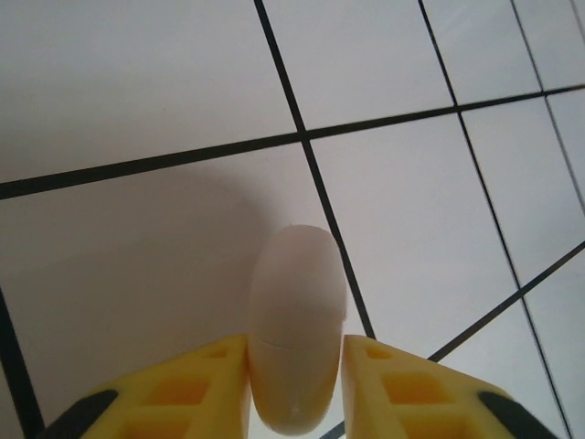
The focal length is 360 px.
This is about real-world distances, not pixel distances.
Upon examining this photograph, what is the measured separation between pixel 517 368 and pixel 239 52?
0.187 metres

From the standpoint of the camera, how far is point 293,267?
7.4 centimetres

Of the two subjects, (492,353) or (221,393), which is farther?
(492,353)

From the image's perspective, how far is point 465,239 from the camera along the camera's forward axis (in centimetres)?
17.0

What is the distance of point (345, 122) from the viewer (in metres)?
0.146

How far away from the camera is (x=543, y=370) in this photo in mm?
181

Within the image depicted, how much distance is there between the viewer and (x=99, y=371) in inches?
3.55

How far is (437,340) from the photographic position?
149 mm

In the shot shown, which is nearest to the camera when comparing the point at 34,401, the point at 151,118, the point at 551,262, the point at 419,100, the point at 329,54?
the point at 34,401

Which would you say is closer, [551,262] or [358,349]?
[358,349]

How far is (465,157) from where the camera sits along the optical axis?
0.181 metres

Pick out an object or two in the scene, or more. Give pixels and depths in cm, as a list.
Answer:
- charging case [294,330]: 7.1 cm

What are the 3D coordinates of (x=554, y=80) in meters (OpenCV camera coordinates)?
(0.182, -0.097, 0.247)

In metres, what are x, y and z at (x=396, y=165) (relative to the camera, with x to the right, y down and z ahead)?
(0.045, -0.024, 0.155)

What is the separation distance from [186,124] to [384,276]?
91 millimetres

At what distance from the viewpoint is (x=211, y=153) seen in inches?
4.55

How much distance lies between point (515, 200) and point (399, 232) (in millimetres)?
92

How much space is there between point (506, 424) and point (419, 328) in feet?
0.320
